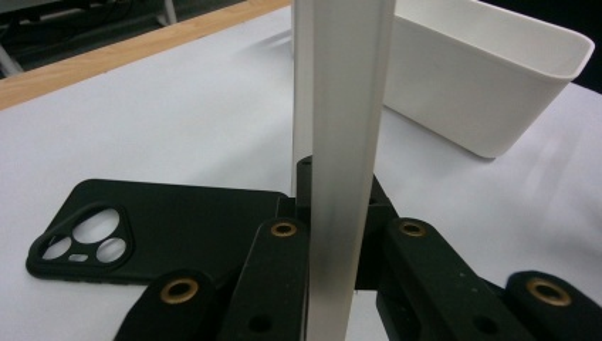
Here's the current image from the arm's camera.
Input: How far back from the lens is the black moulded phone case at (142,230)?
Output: Approximately 21.0 centimetres.
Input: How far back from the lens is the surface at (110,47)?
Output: Approximately 41.9 centimetres.
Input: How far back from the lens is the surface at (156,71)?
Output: Approximately 35.2 centimetres.
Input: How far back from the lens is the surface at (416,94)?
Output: Approximately 29.5 centimetres.
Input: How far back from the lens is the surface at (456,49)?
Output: Approximately 24.6 centimetres.
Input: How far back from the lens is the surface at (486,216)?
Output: Approximately 25.0 centimetres.
